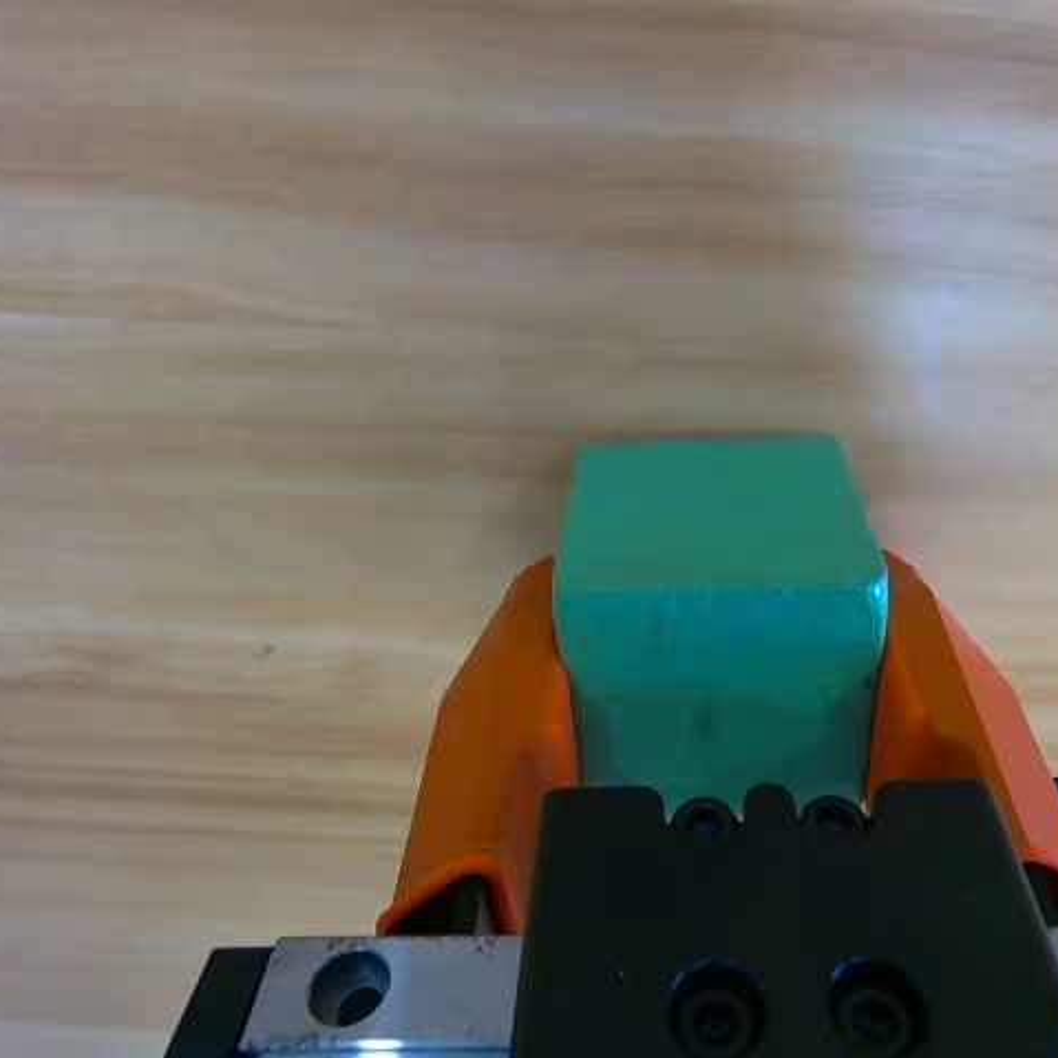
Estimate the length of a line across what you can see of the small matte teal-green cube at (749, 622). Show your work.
Real span ~ 4.0 cm
Opposite edges: (557, 622), (884, 622)
Span in pixels = 884 - 557 = 327 px
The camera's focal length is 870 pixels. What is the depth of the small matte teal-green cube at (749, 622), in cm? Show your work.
Distance from the camera = focal length * real span / span in pixels = 870 * 4.0 / 327 = 10.6 cm
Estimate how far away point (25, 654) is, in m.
0.171
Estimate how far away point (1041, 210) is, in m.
0.116
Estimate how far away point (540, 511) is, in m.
0.147
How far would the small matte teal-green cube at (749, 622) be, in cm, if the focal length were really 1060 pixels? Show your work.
Distance from the camera = focal length * real span / span in pixels = 1060 * 4.0 / 327 = 13.0 cm
